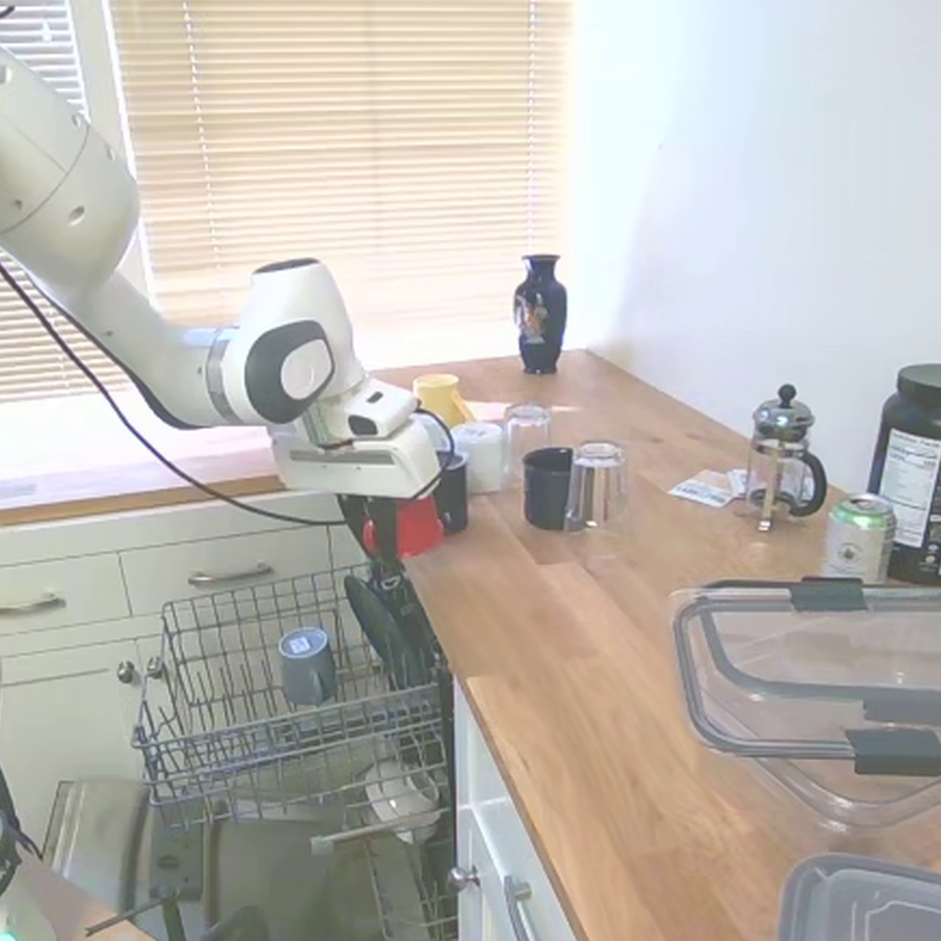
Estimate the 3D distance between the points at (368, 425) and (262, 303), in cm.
15.4
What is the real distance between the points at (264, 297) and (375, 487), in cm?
23.3
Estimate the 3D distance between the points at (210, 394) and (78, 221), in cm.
21.7
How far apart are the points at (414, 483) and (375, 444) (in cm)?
5.6
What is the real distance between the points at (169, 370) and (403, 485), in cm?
25.7
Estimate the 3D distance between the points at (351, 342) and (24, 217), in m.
0.344
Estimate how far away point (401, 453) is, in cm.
84.2
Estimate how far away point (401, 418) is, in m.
0.839
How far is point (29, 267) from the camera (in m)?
0.617
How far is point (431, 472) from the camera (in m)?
0.865
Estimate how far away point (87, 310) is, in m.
0.705
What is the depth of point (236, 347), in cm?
74.6
